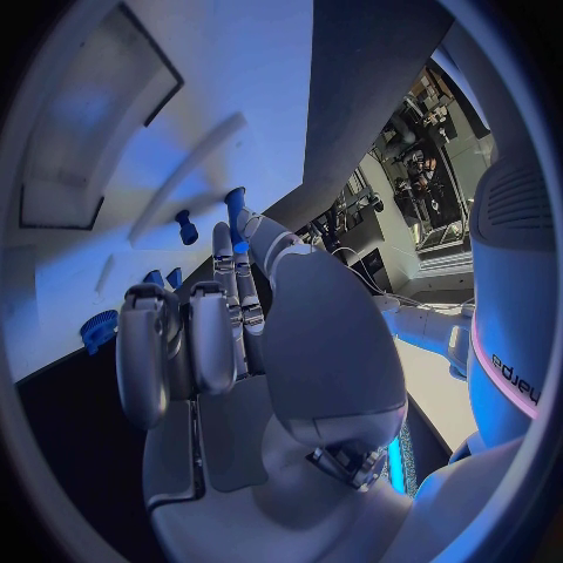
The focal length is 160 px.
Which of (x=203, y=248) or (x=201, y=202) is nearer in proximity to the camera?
(x=201, y=202)

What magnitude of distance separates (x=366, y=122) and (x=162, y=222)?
0.252 meters

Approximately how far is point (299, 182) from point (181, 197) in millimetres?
178

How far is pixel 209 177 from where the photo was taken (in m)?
0.097

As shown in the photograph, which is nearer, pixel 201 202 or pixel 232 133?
pixel 232 133

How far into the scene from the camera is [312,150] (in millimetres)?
163

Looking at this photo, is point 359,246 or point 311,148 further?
point 359,246

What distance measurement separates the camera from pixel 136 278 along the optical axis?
0.127m

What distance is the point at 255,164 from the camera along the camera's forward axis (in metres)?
0.123

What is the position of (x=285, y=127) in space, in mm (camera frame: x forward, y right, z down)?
(103, 7, -97)

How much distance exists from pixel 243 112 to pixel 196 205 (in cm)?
6.9

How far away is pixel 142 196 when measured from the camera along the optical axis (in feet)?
0.234

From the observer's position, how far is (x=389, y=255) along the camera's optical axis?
264.6 cm

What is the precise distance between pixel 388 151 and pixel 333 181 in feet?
8.455

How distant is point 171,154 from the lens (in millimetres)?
65

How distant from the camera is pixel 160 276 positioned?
0.147 metres

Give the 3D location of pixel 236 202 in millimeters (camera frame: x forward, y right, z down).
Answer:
(126, -35, -54)
